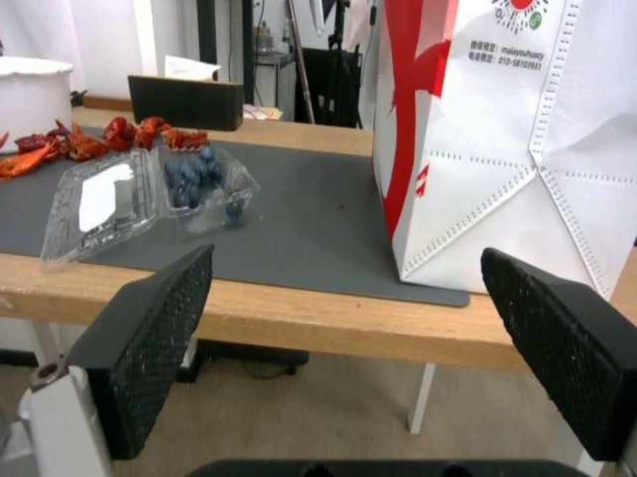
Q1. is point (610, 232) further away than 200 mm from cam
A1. yep

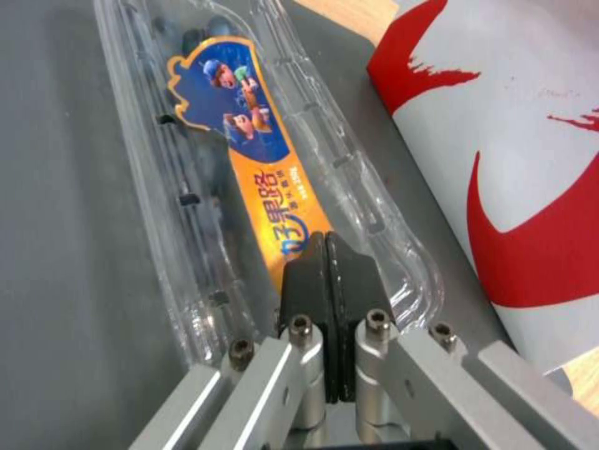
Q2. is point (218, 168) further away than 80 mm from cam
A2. yep

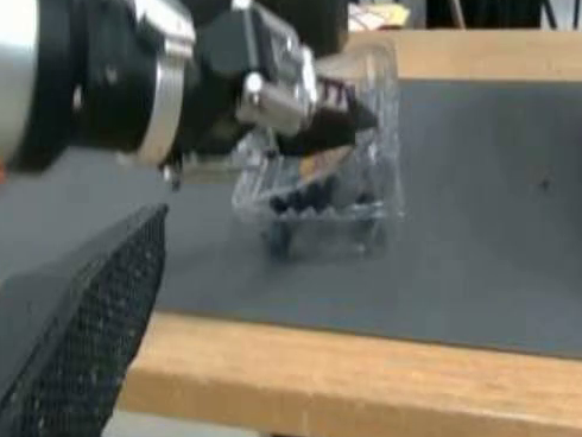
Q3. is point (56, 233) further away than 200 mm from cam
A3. yep

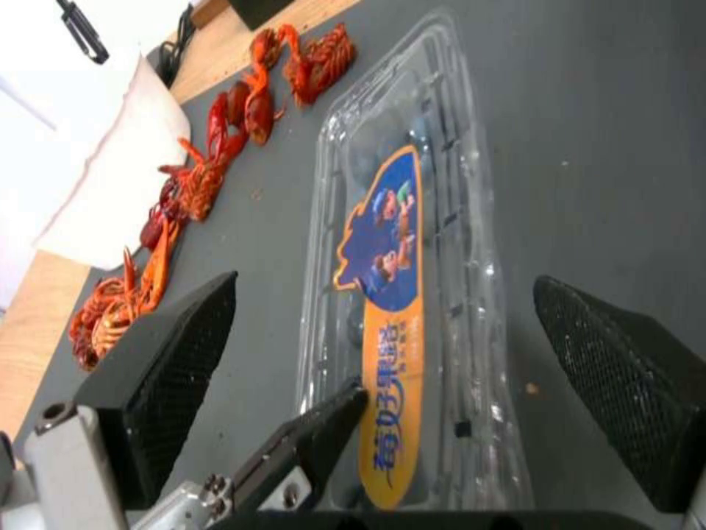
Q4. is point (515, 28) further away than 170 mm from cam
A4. yep

